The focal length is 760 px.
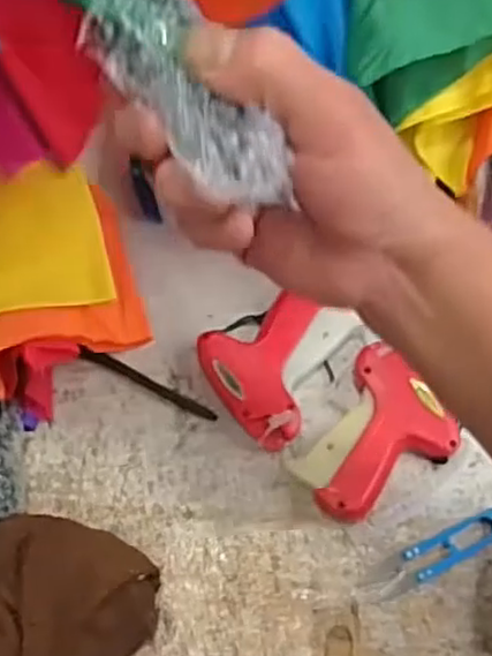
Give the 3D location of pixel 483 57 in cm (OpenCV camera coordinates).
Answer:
(15.3, -16.6, 53.3)

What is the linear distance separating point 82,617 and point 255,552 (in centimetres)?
12.8

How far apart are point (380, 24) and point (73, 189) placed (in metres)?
0.218

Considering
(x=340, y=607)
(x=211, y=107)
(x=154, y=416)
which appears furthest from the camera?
(x=154, y=416)

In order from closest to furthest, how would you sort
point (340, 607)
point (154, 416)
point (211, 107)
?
point (211, 107), point (340, 607), point (154, 416)

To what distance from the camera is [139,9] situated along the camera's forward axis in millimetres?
289

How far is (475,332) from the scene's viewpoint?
1.003 ft

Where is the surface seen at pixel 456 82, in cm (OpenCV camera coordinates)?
(13.8, -15.2, 53.8)

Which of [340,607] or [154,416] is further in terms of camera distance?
[154,416]

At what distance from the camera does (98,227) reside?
1.786ft

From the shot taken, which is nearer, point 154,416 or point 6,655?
point 6,655

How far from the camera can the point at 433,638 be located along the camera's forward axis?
495 millimetres

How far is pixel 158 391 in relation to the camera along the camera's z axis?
574 millimetres

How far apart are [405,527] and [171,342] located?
0.222 meters

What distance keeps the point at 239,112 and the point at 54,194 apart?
0.279 m

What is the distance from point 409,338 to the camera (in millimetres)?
317

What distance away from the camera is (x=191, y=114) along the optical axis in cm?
28.0

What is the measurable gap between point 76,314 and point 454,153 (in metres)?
0.287

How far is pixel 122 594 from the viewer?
465 millimetres

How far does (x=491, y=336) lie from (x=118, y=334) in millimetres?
332

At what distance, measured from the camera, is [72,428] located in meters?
0.560

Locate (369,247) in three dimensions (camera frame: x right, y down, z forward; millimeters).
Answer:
(48, -29, 306)

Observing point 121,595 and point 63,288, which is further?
point 63,288
